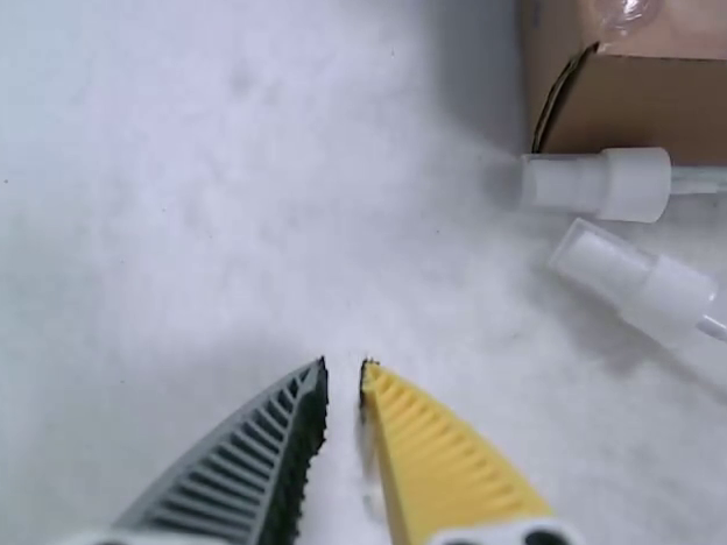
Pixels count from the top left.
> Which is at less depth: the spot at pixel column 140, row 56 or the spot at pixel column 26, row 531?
spot at pixel column 26, row 531
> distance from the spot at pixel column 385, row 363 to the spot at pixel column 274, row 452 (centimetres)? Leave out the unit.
7.3
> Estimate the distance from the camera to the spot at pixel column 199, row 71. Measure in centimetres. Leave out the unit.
19.5
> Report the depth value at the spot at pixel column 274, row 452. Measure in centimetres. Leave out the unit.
9.2
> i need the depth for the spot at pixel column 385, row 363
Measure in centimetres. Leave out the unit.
16.1
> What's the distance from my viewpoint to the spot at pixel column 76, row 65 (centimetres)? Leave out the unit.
20.0
